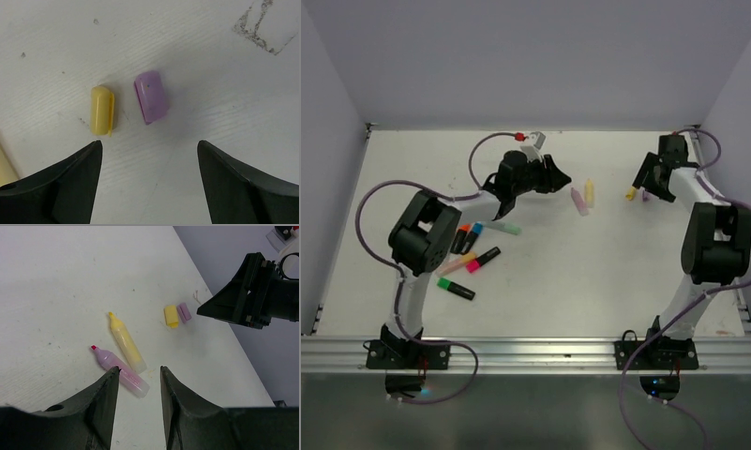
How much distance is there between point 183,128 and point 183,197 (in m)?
0.072

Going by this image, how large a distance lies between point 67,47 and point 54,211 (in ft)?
0.510

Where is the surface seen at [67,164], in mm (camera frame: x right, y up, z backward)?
(-37, -24, -101)

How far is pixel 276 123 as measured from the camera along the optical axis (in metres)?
0.194

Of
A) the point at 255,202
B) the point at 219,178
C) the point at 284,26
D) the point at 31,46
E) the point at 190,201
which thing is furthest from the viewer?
the point at 190,201

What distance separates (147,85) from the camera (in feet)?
0.593

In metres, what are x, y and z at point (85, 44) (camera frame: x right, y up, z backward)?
(-0.056, 0.060, -0.195)

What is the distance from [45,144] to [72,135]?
0.102 feet

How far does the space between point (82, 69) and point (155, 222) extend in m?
0.170

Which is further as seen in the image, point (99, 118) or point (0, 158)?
point (0, 158)

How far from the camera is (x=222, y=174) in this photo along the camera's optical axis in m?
0.097

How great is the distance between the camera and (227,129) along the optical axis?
200 mm

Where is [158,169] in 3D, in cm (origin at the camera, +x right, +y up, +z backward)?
(0.9, -5.6, -21.5)

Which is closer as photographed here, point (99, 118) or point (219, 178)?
point (219, 178)

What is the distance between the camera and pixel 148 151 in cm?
21.2

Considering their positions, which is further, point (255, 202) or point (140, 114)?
point (140, 114)

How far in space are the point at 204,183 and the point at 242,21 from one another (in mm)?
133

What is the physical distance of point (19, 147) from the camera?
224 millimetres

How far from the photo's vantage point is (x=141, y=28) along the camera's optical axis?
0.187 metres

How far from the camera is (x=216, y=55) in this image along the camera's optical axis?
0.186 meters

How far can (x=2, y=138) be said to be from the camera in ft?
0.734

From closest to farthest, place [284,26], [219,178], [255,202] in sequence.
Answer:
[255,202] < [219,178] < [284,26]

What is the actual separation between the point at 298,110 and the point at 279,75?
0.037 m
